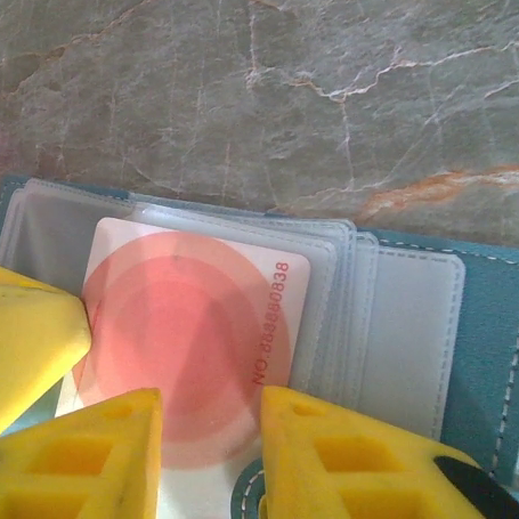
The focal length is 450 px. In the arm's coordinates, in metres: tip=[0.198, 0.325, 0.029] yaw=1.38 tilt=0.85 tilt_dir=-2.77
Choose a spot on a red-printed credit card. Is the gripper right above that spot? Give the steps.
Red-printed credit card: pixel (184, 325)
Going straight down, the gripper lands at: (231, 405)
Offset right in the picture ≈ -0.010 m
Offset up in the picture ≈ 0.017 m
Picture right, in the arm's axes = (cos(yaw), sin(yaw)) = (cos(1.38), sin(1.38)) = (0.190, 0.982)
Picture up, in the arm's axes = (-sin(yaw), cos(yaw)) = (-0.982, 0.190)
Move = offset right × picture right + offset up × picture up = -0.010 × (0.190, 0.982) + 0.017 × (-0.982, 0.190) = (-0.019, -0.007) m
New position = tip + move = (0.198, 0.325) + (-0.019, -0.007) = (0.179, 0.318) m
Distance to move = √((-0.019)² + (-0.007)²) = 0.02025 m
Lined up (within 0.02 m)? 0.02025 ≥ 0.02, so no
